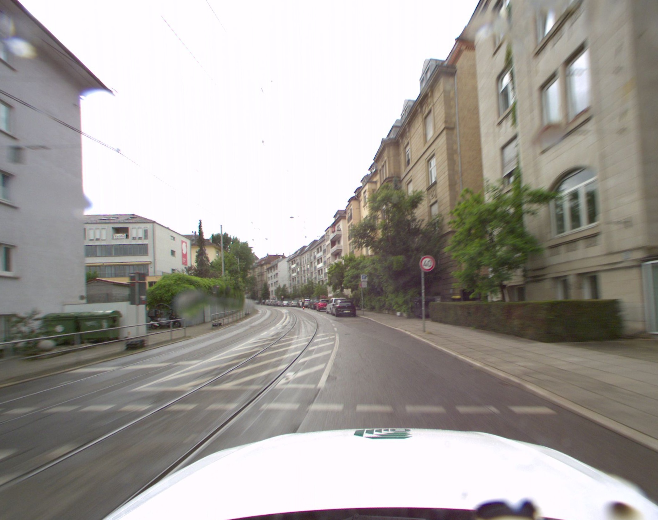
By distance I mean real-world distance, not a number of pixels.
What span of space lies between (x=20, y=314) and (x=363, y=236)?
1887 centimetres

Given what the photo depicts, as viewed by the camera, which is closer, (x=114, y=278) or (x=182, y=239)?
(x=114, y=278)

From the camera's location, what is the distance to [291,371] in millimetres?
7826

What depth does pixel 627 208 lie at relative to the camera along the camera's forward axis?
865 cm

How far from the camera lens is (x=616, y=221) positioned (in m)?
9.00

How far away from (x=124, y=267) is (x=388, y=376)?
6878cm

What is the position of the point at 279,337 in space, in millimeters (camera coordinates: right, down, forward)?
(-2216, 3634, 16448)

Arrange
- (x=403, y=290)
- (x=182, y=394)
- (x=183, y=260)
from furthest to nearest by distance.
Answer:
(x=183, y=260), (x=403, y=290), (x=182, y=394)

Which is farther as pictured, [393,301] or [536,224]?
[393,301]

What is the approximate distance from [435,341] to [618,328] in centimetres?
499

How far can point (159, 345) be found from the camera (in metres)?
16.1

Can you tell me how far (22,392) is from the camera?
8485 mm

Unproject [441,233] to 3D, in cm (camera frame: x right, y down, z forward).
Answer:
(869, -198, 2552)

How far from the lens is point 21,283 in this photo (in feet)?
52.5

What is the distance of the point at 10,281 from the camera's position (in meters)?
15.5

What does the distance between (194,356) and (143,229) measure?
6107 centimetres

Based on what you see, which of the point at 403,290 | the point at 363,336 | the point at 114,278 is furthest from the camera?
the point at 114,278

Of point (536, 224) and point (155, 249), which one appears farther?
point (155, 249)

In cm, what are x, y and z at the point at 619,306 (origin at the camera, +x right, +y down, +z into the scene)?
(826, 125, 862)

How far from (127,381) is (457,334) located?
10129 mm

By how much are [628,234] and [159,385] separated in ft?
40.4

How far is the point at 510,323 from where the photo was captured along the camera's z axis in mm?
10177

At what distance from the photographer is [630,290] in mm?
8303
